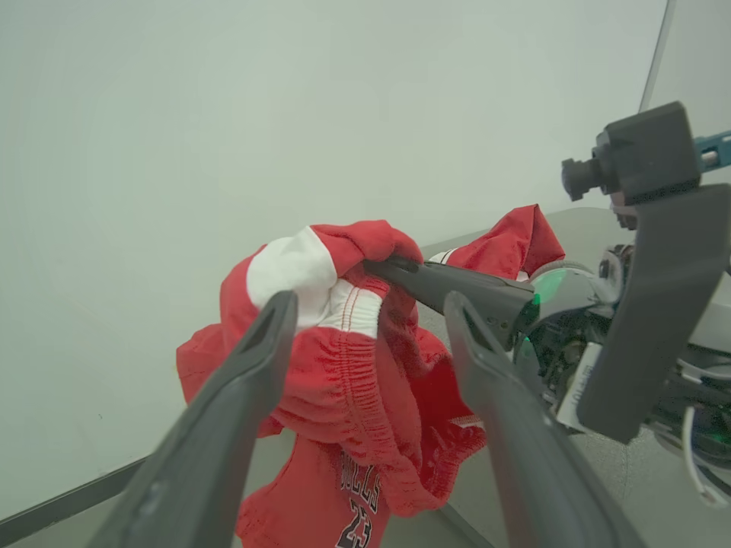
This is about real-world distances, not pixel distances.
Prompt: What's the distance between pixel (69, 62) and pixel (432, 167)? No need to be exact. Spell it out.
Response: sixty-six centimetres

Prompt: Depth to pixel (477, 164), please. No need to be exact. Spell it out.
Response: ninety-four centimetres

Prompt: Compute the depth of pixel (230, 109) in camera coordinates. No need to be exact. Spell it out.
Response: fifty-four centimetres

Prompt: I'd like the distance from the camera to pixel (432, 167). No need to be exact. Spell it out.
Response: eighty-five centimetres

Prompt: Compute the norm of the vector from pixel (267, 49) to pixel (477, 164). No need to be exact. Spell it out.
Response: fifty-nine centimetres

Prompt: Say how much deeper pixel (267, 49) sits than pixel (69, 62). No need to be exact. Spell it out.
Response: thirteen centimetres

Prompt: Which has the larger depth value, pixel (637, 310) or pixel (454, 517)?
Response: pixel (454, 517)

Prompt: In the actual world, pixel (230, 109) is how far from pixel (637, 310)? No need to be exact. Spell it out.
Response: fifty-seven centimetres

